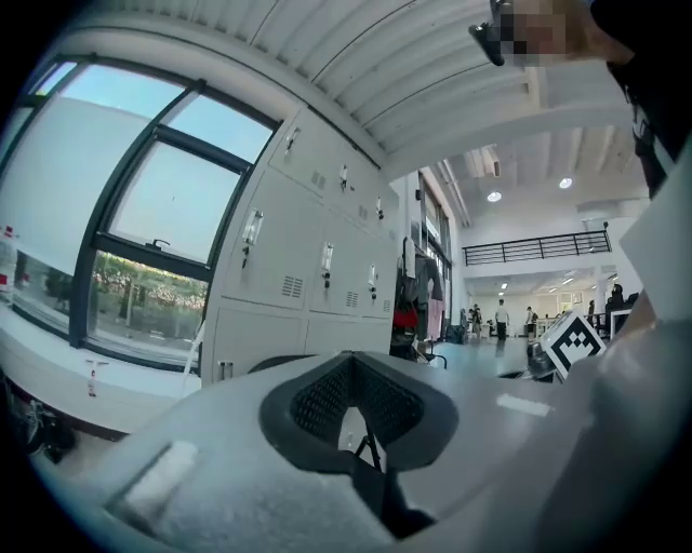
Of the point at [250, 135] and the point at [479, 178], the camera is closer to the point at [250, 135].
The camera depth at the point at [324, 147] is 64.6 centimeters.
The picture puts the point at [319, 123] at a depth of 62.5 centimeters.
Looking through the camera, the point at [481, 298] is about 533.6 centimeters away.
